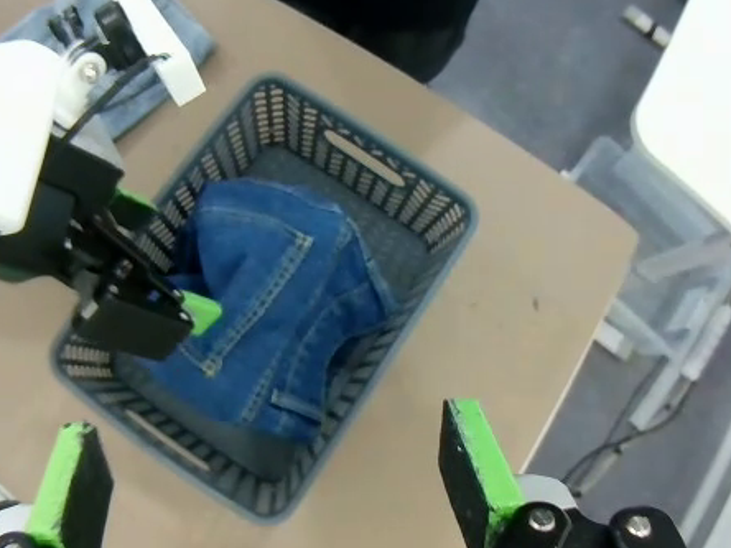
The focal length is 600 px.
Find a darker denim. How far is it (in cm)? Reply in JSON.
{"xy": [264, 247], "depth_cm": 42.5}
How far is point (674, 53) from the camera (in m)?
0.703
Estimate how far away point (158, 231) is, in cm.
46.6
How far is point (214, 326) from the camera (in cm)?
39.6
